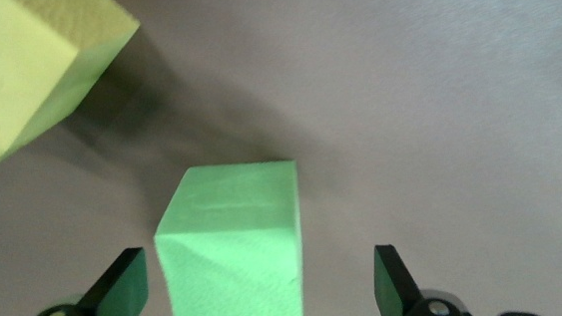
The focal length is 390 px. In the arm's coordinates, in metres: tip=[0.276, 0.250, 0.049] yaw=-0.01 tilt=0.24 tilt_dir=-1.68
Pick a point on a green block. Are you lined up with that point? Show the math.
Green block: pixel (232, 244)
Where the gripper would land: (261, 250)
Gap right in the image ≈ -0.009 m
Gap up in the image ≈ 0.014 m
Image right, in the arm's axes = (cos(yaw), sin(yaw)) = (cos(-0.01), sin(-0.01)) = (1.000, -0.010)
Image up, in the arm's axes = (-sin(yaw), cos(yaw)) = (0.010, 1.000)
Move = gap right · image right + gap up · image up = -0.009 · (1.000, -0.010) + 0.014 · (0.010, 1.000) = (-0.009, 0.014) m
Target = tip + move = (0.276, 0.250) + (-0.009, 0.014) = (0.267, 0.264) m
Distance to move = √((-0.009)² + 0.014²) = 0.017 m
Lined up (within 0.02 m)? 0.017 < 0.02, so yes
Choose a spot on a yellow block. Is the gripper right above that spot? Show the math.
Yellow block: pixel (24, 73)
Where the gripper would land: (261, 250)
Gap right in the image ≈ -0.077 m
Gap up in the image ≈ 0.081 m
Image right, in the arm's axes = (cos(yaw), sin(yaw)) = (cos(-0.01), sin(-0.01)) = (1.000, -0.010)
Image up, in the arm's axes = (-sin(yaw), cos(yaw)) = (0.010, 1.000)
Move = gap right · image right + gap up · image up = -0.077 · (1.000, -0.010) + 0.081 · (0.010, 1.000) = (-0.076, 0.082) m
Target = tip + move = (0.276, 0.250) + (-0.076, 0.082) = (0.200, 0.332) m
Distance to move = √((-0.076)² + 0.082²) = 0.112 m
Lined up (within 0.02 m)? 0.112 ≥ 0.02, so no
